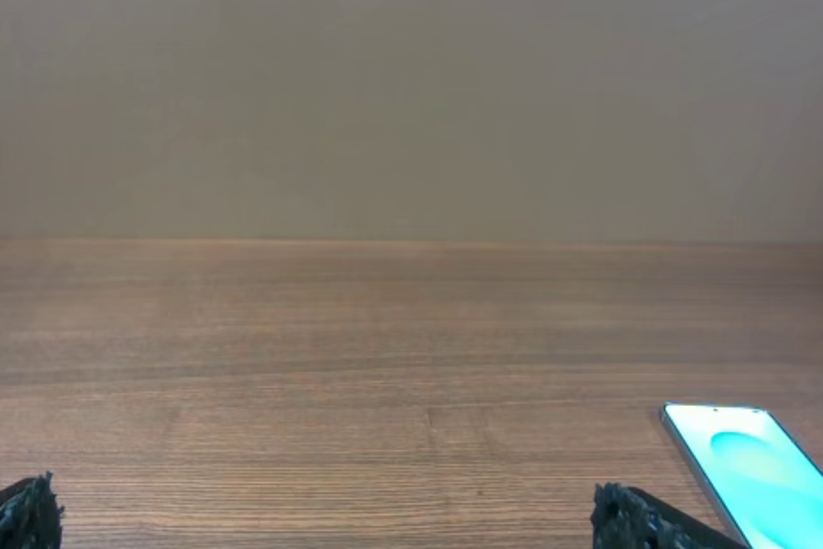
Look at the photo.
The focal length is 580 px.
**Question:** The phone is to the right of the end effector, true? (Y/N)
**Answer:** Y

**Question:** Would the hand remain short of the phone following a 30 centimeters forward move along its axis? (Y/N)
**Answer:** N

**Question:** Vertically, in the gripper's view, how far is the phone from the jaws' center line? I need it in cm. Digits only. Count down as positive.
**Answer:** 16.2

